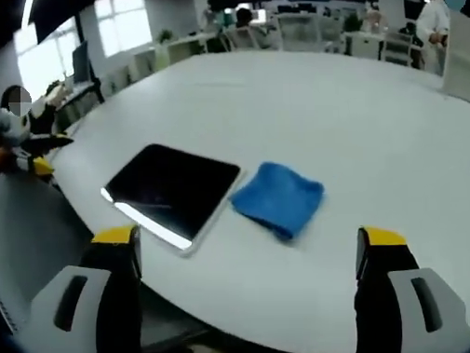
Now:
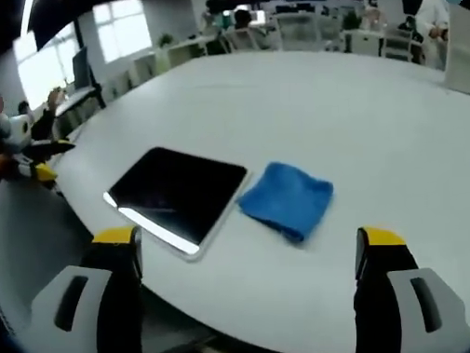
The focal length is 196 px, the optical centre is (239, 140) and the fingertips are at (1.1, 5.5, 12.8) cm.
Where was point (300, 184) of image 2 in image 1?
[292, 184]
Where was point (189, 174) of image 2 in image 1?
[184, 171]
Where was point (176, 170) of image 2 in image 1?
[172, 167]
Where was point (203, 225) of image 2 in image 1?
[196, 222]
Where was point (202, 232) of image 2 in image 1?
[195, 228]
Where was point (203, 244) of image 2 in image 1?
[196, 239]
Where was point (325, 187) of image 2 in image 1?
[315, 188]
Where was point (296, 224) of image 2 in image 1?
[287, 222]
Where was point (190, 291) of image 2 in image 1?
[182, 286]
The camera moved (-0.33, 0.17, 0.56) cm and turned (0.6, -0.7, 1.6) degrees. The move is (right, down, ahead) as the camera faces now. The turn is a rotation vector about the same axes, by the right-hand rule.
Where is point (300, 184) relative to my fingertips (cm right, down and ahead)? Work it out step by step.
Match in image 1: (292, 184)
Lens distortion: small
Without the rotation = (292, 184) rotated by (-0.6, 0.7, -1.6) degrees = (296, 185)
Shift in x = 296 − 300 = -4 px, too small to triangulate
Estimated depth ≈ 24.5 cm
Right of the camera ≈ 8.0 cm
Down from the camera ≈ 5.8 cm
Offset = (right, down, depth) − fingertips = (8.0, 5.8, 24.5) − (1.1, 5.5, 12.8) = (6.9, 0.3, 11.7) cm
Between the fingers? no
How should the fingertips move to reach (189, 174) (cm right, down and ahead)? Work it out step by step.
Match in image 1: (184, 171)
Lens distortion: small
Without the rotation = (184, 171) rotated by (-0.6, 0.7, -1.6) degrees = (187, 174)
Shift in x = 187 − 189 = -2 px, too small to triangulate
Estimated depth ≈ 31.0 cm
Right of the camera ≈ -8.2 cm
Down from the camera ≈ 5.6 cm
Offset = (right, down, depth) − fingertips = (-8.2, 5.6, 31.0) − (1.1, 5.5, 12.8) = (-9.3, 0.1, 18.2) cm
Between the fingers? no
